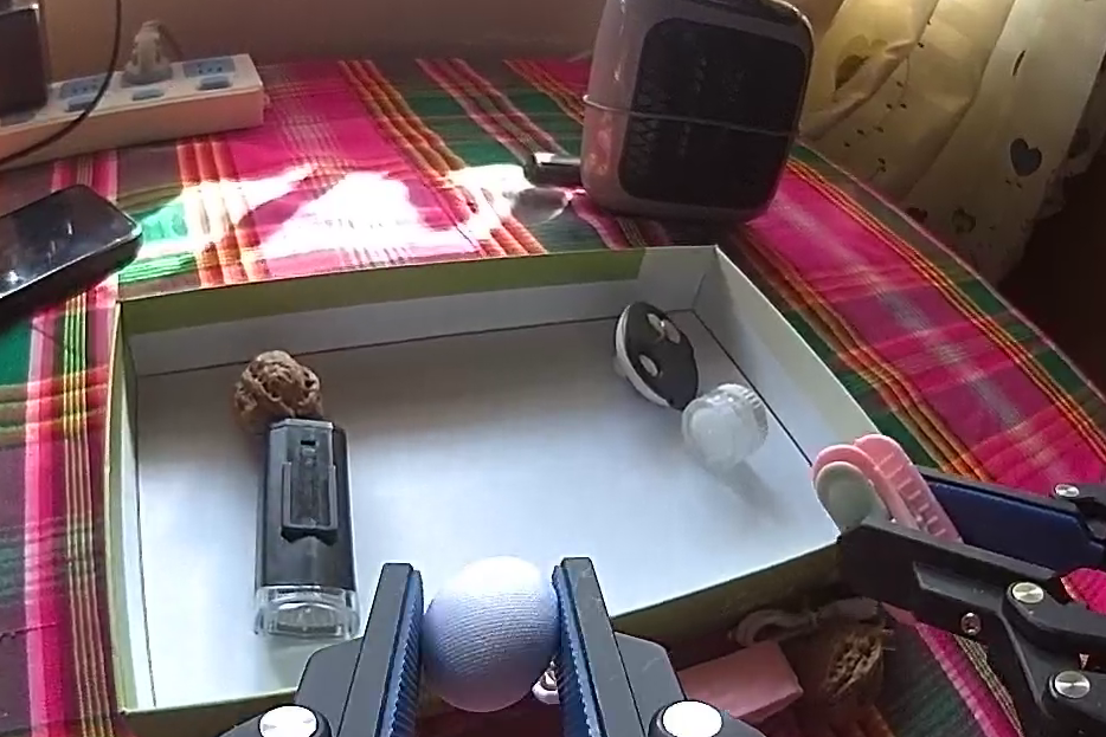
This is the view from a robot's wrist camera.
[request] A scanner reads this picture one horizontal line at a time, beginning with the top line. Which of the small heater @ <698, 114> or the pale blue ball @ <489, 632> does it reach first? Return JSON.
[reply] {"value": "the small heater"}
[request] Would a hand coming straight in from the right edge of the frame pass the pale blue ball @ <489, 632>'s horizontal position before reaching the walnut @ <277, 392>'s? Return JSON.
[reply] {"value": "yes"}
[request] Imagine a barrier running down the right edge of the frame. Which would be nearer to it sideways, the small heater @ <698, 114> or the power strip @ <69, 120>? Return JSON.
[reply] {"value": "the small heater"}
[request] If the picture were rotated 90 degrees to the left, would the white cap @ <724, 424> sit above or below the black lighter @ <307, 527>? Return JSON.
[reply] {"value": "above"}
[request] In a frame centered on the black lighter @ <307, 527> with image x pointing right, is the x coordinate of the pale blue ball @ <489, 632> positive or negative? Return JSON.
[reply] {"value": "positive"}
